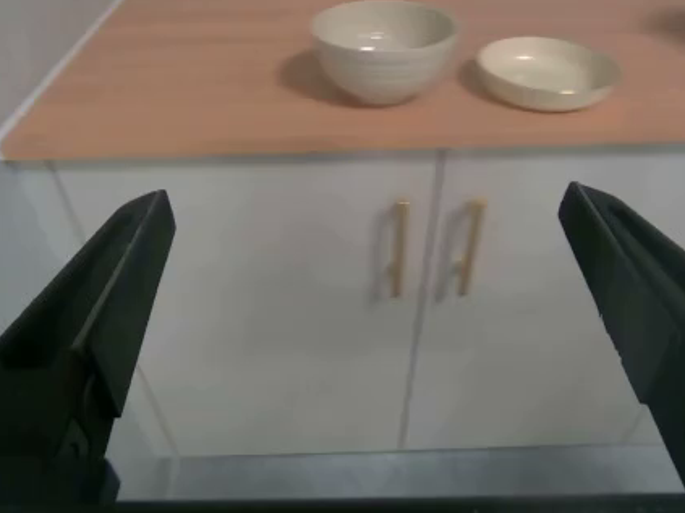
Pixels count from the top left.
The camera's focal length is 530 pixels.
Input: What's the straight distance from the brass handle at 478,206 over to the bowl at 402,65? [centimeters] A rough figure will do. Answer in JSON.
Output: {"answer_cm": 18}
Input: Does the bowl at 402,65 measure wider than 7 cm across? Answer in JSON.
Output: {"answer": true}
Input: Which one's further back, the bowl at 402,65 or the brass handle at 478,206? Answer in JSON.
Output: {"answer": "brass handle"}
